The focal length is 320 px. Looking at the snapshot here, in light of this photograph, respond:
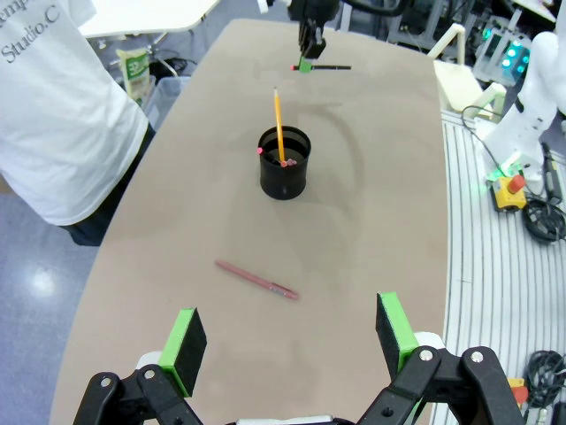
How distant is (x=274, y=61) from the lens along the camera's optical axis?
73.0 centimetres

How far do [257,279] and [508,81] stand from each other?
9.678ft

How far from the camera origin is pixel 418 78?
730mm

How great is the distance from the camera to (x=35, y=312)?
1.314 metres

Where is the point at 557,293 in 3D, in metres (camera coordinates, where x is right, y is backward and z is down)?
(0.733, -0.620, 0.201)

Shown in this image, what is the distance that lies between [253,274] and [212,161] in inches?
9.21

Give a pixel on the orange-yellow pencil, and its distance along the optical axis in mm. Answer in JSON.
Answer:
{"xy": [279, 124], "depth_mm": 479}

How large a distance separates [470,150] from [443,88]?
35.4cm

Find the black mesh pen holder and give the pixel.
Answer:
(285, 165)

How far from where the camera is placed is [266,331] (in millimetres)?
461

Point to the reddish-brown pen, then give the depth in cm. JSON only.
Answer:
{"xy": [257, 279], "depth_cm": 49.3}

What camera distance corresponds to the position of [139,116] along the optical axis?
73.0 cm

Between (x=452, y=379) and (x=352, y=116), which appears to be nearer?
(x=452, y=379)

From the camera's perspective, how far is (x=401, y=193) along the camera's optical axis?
0.574 metres

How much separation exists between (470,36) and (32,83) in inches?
116.89

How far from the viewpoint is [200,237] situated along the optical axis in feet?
1.720

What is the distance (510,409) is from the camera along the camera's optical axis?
6.3cm

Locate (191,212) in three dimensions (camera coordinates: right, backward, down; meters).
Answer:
(-0.163, -0.544, -0.010)

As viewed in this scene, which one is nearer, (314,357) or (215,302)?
(314,357)

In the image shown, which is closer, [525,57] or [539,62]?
[539,62]
